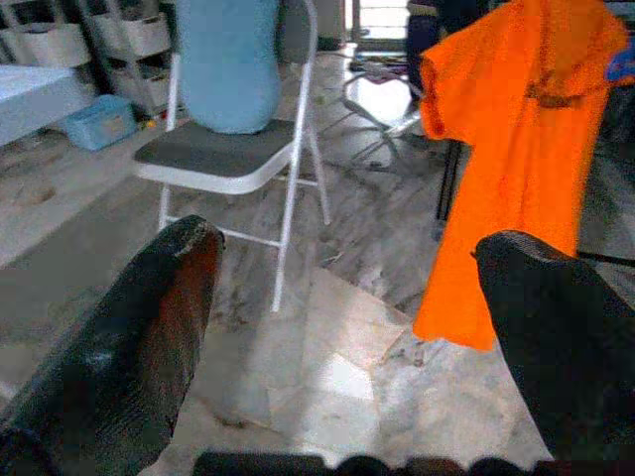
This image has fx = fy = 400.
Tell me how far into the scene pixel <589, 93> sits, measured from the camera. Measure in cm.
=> About 58.4 cm from the camera.
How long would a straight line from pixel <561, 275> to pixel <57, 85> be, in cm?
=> About 55.3 cm apart.
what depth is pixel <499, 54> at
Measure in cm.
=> Depth: 55.3 cm.
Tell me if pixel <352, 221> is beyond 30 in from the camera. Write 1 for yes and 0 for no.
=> 1
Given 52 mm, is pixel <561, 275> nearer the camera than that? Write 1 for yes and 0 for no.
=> 0
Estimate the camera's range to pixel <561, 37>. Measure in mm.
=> Close to 554 mm.
